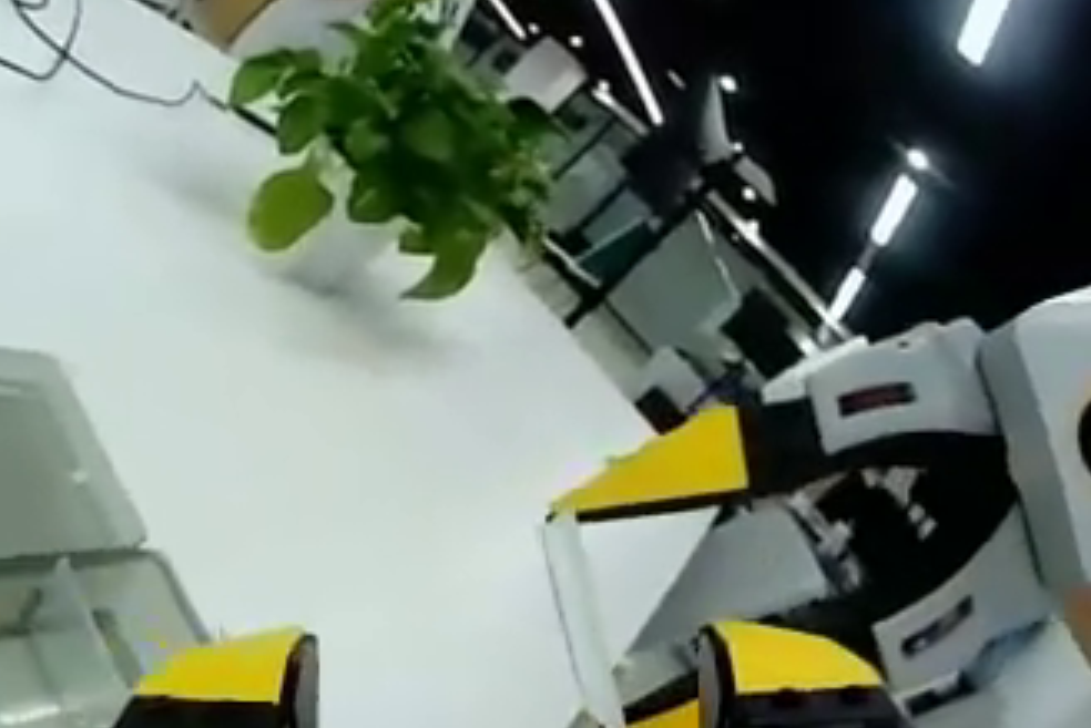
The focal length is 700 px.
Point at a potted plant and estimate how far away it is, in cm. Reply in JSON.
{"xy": [430, 161], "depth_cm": 64.3}
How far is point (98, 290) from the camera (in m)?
0.422
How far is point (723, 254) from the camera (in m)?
5.563
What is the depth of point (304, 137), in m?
0.642
